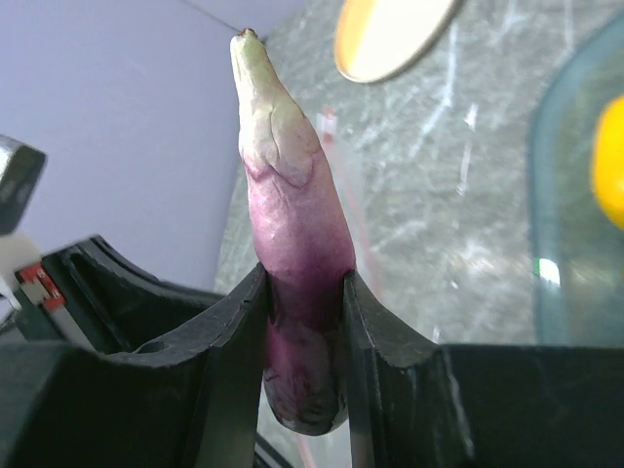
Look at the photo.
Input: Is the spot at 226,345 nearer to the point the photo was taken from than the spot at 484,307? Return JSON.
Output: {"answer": true}
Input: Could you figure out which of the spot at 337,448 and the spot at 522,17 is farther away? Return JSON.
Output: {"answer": "spot at 522,17"}
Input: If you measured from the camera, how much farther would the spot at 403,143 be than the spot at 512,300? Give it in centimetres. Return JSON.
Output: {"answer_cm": 12.7}
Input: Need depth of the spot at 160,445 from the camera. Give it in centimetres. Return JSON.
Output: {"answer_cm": 3.1}
